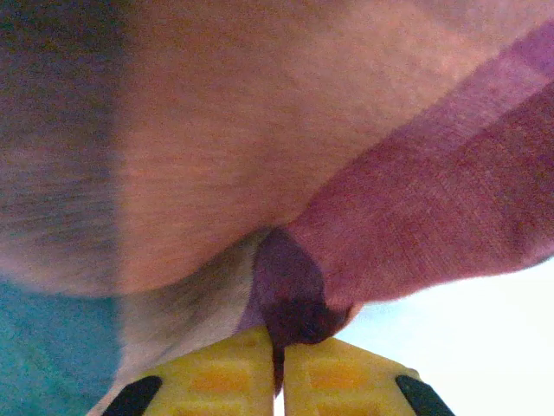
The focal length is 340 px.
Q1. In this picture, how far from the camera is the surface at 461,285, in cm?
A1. The depth is 13.0 centimetres.

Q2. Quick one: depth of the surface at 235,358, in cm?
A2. Around 7.1 centimetres.

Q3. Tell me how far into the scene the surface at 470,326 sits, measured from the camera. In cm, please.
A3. That's 13.1 centimetres.

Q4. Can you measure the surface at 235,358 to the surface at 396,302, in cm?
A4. Looks like 8.7 centimetres.

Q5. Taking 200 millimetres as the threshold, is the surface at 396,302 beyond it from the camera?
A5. no

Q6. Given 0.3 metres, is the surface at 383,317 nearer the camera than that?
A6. yes

